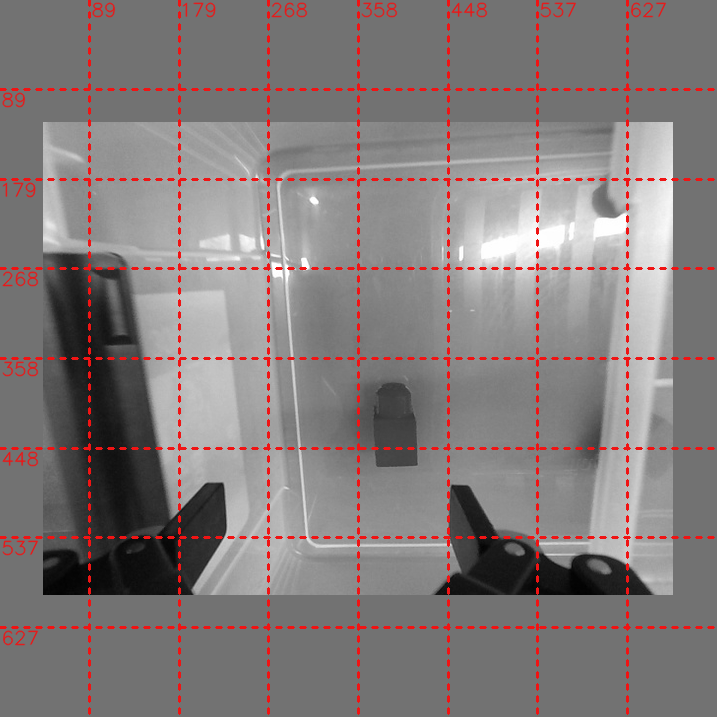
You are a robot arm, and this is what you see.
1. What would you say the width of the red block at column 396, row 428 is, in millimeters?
31 millimetres.
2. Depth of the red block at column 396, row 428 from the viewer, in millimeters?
266 millimetres.
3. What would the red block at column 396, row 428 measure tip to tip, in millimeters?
60 millimetres.
